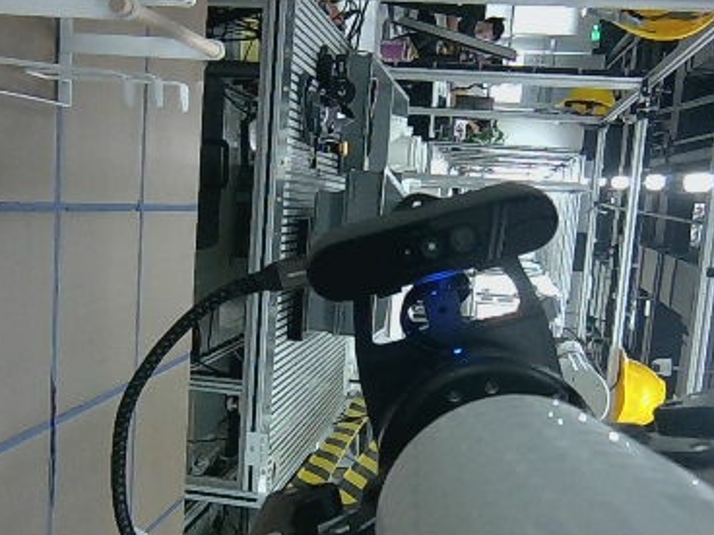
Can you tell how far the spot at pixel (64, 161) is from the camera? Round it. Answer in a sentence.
The distance between the lens and the spot at pixel (64, 161) is 38 inches.

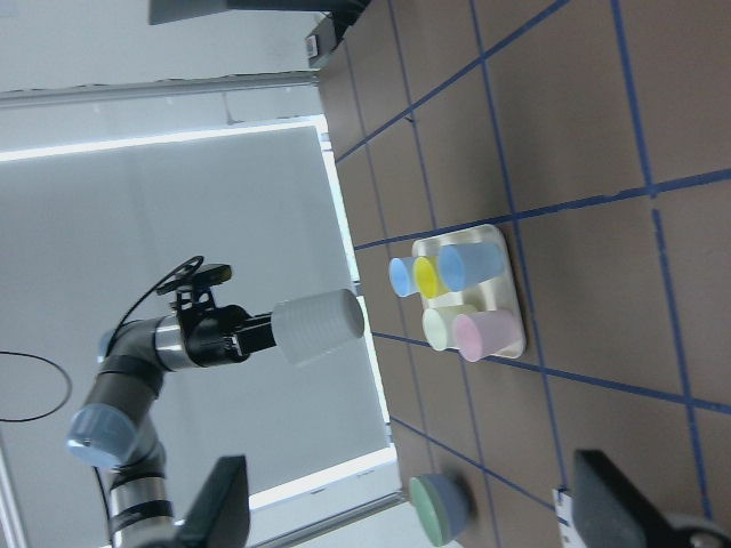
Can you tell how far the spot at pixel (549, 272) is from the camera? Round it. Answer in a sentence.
The distance between the lens and the spot at pixel (549, 272) is 31 inches.

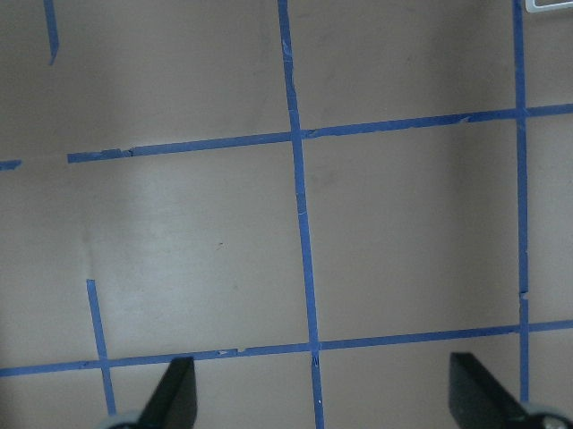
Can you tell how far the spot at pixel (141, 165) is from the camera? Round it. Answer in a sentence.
The distance between the lens and the spot at pixel (141, 165) is 18 inches.

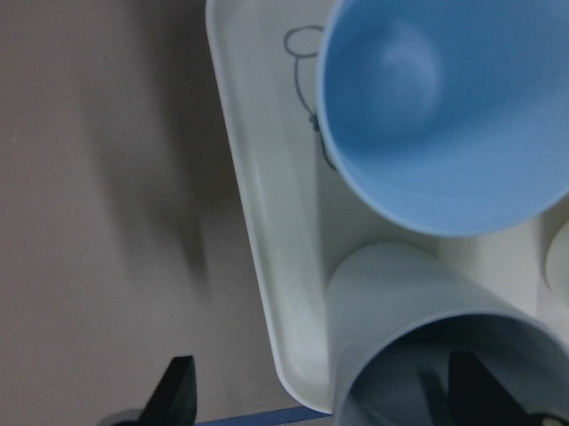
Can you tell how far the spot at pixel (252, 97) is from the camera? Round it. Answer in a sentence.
The distance between the lens and the spot at pixel (252, 97) is 7 inches.

